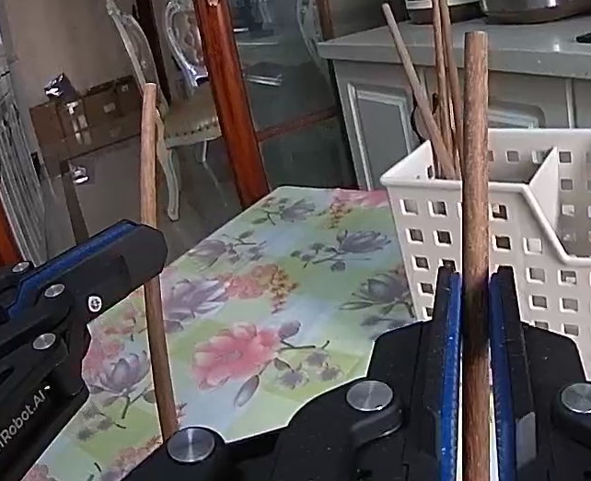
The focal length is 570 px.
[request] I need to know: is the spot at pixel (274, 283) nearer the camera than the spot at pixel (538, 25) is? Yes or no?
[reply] yes
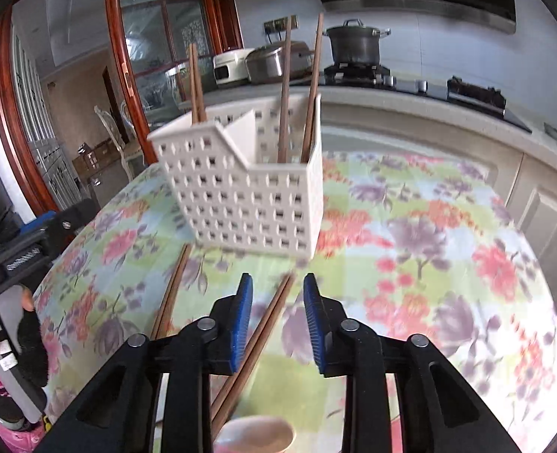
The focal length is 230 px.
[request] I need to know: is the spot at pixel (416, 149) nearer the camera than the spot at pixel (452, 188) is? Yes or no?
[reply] no
